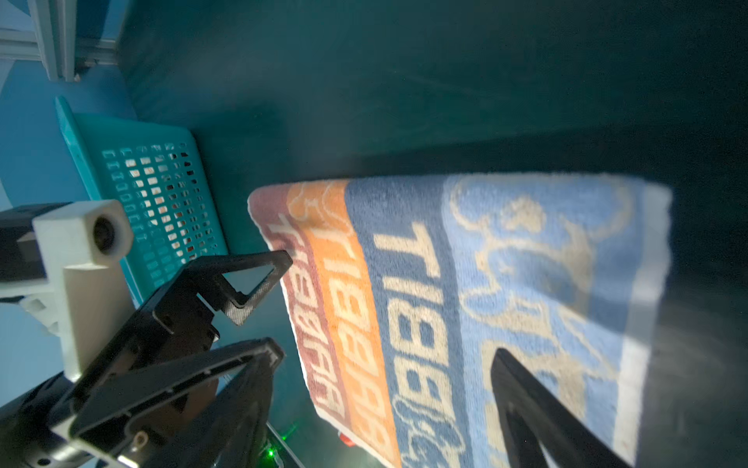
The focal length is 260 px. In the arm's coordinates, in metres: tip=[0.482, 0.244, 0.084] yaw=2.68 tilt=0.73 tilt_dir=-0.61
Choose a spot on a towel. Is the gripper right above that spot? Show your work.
Towel: pixel (442, 268)
Where the gripper would land: (444, 293)
Offset right in the picture ≈ -0.001 m
Offset up in the picture ≈ 0.014 m
Picture right, in the arm's axes = (cos(yaw), sin(yaw)) = (cos(2.68), sin(2.68)) = (-0.895, 0.445)
Picture up, in the arm's axes = (-sin(yaw), cos(yaw)) = (-0.445, -0.895)
Move = offset right × picture right + offset up × picture up = -0.001 × (-0.895, 0.445) + 0.014 × (-0.445, -0.895) = (-0.005, -0.013) m
New position = tip + move = (0.482, 0.244) + (-0.005, -0.013) = (0.477, 0.231) m
Distance to move = √((-0.005)² + (-0.013)²) = 0.014 m
Lined up (within 0.02 m)? 0.014 < 0.02, so yes
